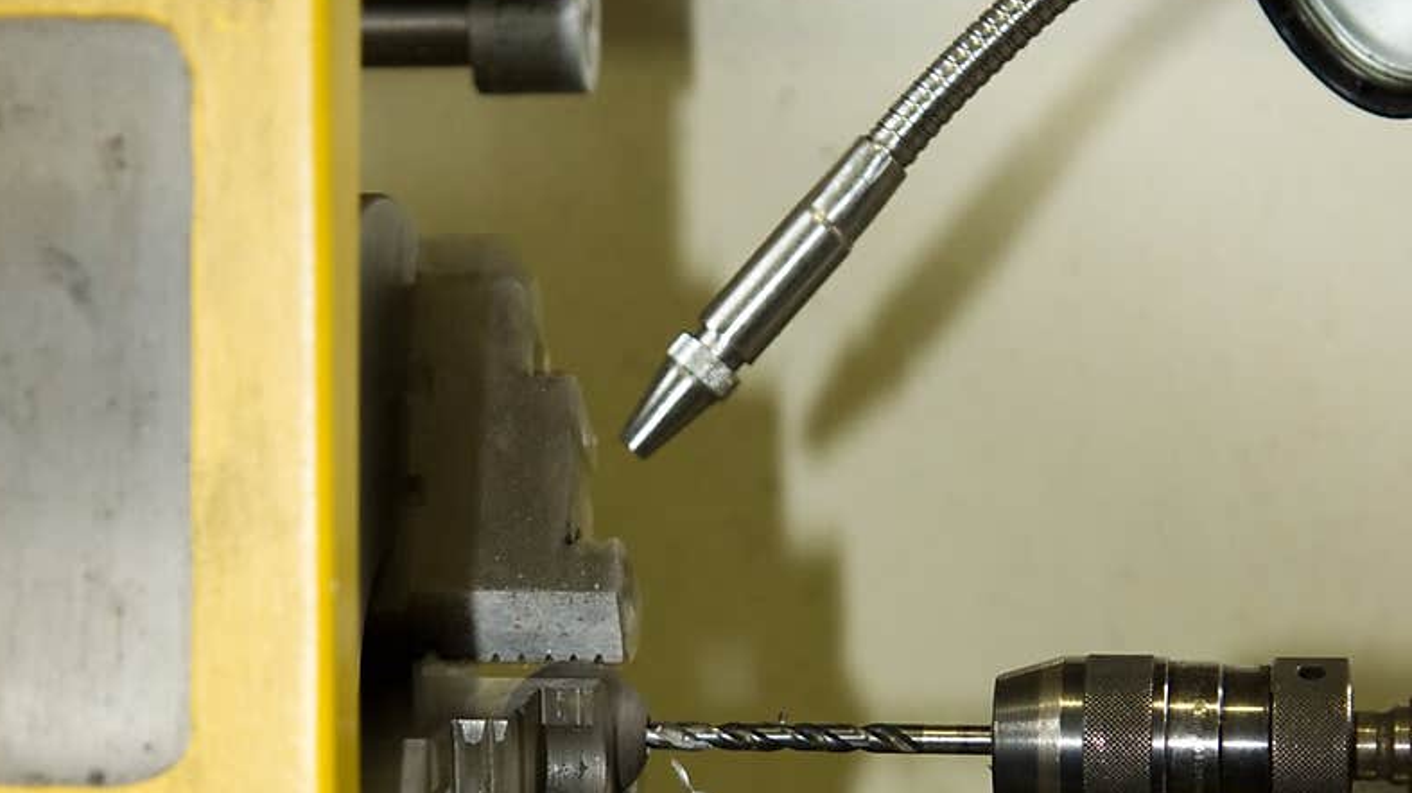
Operator: What distance is there between pixel (695, 156) and the drill bit at (811, 738)? Tell me briefly.
Robot: 1.2 feet
Operator: Is the drill bit nearer than 6.3 feet to the camera or not?
Robot: yes
Operator: Which is nearer to the camera, would you say: the drill chuck at (1181, 741) or pixel (903, 262)? Answer in a sentence.
Robot: The drill chuck at (1181, 741) is nearer the lens.
Operator: Is the separation between pixel (1208, 774) and the camera under 5 feet?
Robot: yes
Operator: the depth at pixel (695, 156)? Tell me briefly.
Robot: Approximately 4.8 feet.
Operator: More than 4 feet between the camera and pixel (1115, 298)?
Robot: yes
